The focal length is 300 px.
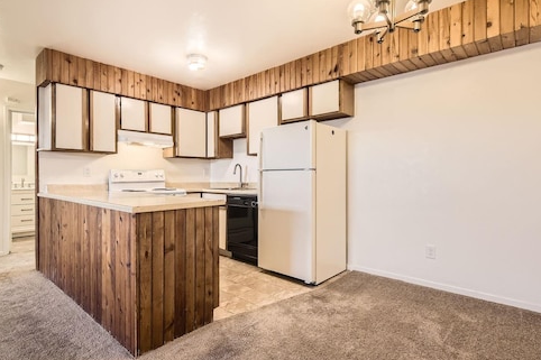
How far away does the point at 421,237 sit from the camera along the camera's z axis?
9.68 ft

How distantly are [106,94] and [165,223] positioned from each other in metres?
2.45

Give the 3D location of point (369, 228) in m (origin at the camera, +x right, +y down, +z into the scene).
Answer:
(1.06, 0.51, 3.29)

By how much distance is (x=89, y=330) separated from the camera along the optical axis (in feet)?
6.74

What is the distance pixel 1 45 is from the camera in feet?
9.66

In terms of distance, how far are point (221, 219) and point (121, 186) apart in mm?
1358

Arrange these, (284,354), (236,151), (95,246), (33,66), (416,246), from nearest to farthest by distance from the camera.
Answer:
(284,354)
(95,246)
(416,246)
(33,66)
(236,151)

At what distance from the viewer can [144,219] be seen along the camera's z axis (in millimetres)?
1743

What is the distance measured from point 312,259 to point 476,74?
2174mm

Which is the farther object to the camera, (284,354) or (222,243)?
(222,243)

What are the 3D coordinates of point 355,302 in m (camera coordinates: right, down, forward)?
(0.70, 1.01, 2.56)

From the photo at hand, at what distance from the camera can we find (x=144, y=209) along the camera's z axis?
1690 mm

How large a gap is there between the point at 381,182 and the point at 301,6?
6.10 ft

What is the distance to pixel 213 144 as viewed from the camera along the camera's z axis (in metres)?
4.52

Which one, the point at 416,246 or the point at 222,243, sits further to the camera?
the point at 222,243

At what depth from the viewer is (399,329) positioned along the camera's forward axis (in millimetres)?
2111

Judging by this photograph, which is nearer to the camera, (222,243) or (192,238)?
(192,238)

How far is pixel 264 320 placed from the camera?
220cm

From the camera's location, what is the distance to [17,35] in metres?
2.74

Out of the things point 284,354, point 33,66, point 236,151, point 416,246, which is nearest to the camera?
point 284,354

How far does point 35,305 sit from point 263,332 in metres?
1.91

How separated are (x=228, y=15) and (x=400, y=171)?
2.16 meters

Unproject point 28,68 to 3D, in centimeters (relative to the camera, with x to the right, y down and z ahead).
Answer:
(-294, -135, 358)
